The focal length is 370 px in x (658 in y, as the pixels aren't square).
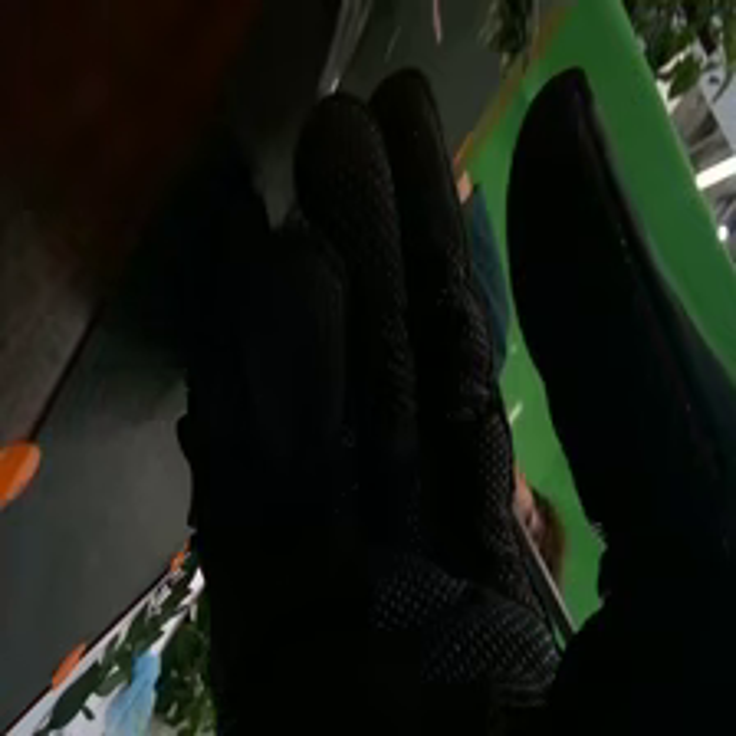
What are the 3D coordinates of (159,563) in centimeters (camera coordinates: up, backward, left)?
(-6.7, -22.0, 12.7)

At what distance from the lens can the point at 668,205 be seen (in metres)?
1.157

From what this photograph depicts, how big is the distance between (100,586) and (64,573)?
0.039 metres

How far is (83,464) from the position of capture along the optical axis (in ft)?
0.328

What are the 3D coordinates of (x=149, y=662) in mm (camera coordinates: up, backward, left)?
(-148, -327, 197)

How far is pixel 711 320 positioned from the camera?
115.9 centimetres

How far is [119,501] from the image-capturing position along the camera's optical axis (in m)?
0.130

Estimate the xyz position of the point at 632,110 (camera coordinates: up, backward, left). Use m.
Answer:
(0.450, -1.149, -0.815)

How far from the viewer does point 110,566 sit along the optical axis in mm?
157

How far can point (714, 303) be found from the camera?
1.159m

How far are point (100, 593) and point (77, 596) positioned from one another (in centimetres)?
1.9

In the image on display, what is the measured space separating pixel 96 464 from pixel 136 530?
0.064 m

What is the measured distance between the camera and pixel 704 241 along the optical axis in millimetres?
1163

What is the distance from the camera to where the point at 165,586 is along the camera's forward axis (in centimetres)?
26.1

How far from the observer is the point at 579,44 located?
1.152 metres

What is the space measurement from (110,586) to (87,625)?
20mm

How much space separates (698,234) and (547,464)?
61.4 centimetres
